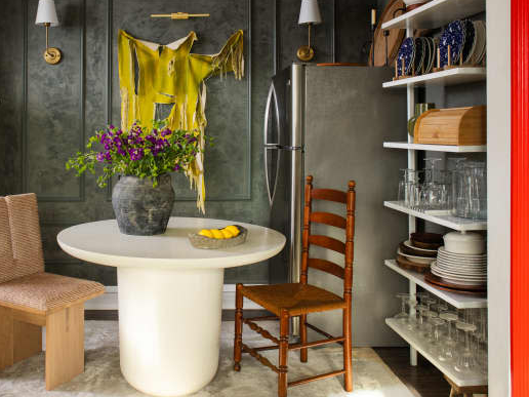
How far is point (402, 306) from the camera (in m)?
2.957
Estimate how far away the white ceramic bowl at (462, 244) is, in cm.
233.0
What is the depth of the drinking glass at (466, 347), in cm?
235.1
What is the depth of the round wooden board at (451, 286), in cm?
232.0
